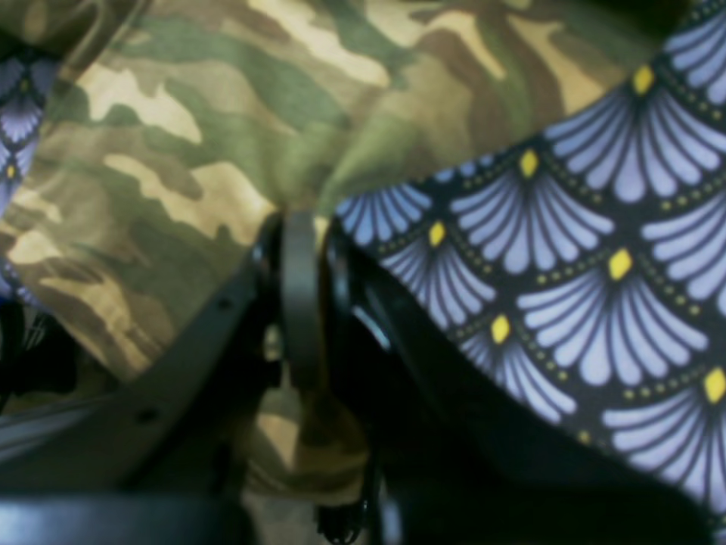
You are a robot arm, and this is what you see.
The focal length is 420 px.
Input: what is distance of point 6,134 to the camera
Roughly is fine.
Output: I'd say 0.18 m.
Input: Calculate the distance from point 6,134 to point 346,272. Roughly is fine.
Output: approx 0.21 m
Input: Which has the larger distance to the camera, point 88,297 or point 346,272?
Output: Point 88,297 is the more distant one.
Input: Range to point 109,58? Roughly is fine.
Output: It's about 0.15 m away.
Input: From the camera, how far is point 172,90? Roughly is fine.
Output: The depth is 0.14 m.
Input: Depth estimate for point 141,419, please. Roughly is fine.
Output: Roughly 0.05 m.
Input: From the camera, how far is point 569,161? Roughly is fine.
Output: 0.10 m, roughly.
